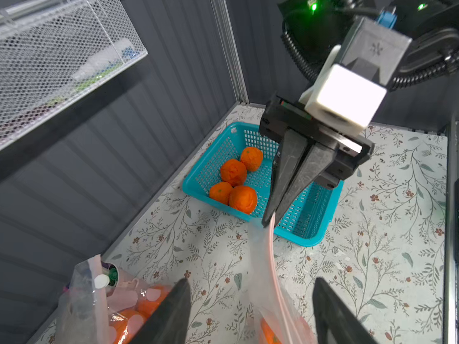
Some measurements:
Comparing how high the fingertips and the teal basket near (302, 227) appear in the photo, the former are lower.
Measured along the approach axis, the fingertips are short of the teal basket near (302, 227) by 32.2 cm.
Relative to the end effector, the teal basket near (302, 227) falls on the right.
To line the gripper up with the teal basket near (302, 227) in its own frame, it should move 12.5 cm right and 24.7 cm down.
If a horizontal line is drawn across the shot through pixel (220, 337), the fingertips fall above it.
